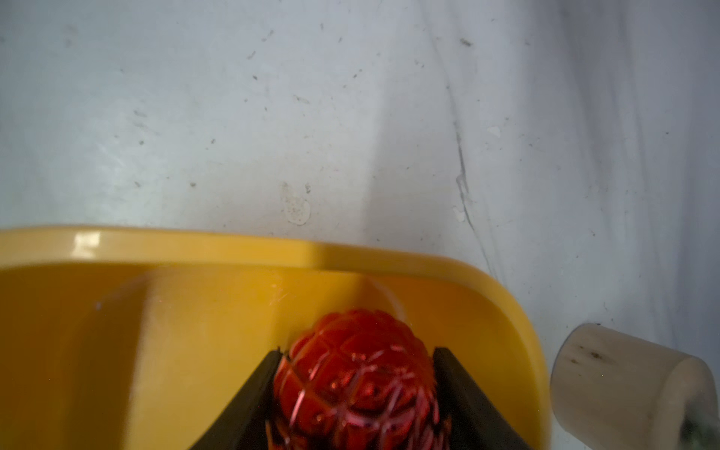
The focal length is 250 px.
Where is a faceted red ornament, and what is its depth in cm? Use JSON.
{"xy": [386, 396], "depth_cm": 6.4}
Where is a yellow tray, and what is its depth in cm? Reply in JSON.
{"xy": [143, 317], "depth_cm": 9.5}
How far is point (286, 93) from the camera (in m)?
0.11
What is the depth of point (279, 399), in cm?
6.8
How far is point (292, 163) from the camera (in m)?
0.12
